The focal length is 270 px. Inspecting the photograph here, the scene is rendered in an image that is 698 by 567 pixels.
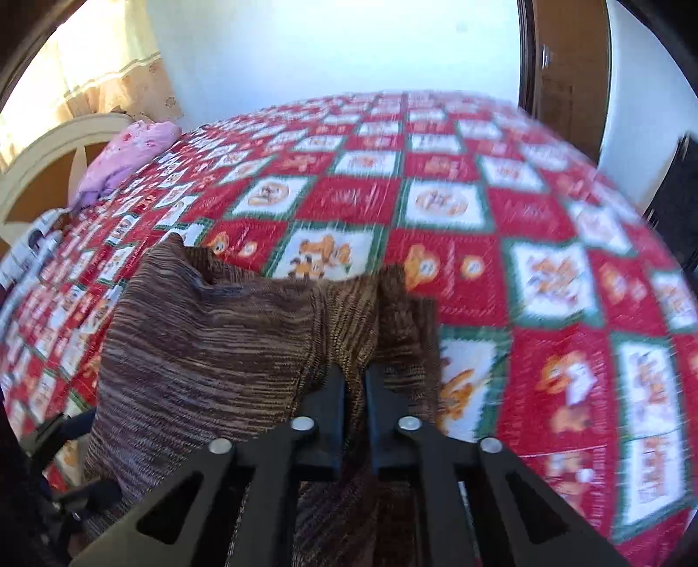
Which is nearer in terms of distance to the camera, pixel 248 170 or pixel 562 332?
pixel 562 332

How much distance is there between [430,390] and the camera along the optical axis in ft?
0.401

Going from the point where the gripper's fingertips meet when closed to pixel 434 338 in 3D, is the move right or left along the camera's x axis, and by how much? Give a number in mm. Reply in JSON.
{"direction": "right", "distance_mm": 44}

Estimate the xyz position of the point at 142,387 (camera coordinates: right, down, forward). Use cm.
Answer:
(-10.6, 4.4, 10.0)

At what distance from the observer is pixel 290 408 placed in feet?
0.370

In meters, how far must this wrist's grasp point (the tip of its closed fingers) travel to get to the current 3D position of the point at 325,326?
0.028

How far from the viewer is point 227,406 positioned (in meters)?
0.111

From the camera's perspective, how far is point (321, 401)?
0.295 feet

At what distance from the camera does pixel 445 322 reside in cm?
16.0

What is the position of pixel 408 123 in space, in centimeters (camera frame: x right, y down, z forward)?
(11.0, -34.5, 43.2)

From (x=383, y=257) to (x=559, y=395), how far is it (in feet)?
0.517

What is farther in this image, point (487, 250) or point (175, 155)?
point (175, 155)

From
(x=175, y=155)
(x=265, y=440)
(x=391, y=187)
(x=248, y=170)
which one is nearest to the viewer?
(x=265, y=440)

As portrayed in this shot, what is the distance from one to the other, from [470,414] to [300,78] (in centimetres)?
215.4

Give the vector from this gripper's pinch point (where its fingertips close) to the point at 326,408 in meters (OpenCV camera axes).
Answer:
(-0.010, 0.000, -0.043)

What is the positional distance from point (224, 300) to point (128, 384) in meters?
0.078

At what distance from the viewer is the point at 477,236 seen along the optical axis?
0.202m

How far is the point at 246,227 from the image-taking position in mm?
247

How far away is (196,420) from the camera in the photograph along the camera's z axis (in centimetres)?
10.3

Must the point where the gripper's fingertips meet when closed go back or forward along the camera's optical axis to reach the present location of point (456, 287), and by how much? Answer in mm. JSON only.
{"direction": "forward", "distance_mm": 45}

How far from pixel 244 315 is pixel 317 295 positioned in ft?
0.144

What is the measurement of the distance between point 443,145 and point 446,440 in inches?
15.67

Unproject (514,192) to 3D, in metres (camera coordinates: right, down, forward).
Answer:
(0.180, -0.120, 0.240)

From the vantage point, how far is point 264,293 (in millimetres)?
158

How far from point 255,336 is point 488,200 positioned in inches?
9.63

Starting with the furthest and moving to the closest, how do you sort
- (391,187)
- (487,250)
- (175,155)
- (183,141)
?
1. (183,141)
2. (175,155)
3. (391,187)
4. (487,250)

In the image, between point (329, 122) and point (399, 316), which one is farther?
point (329, 122)
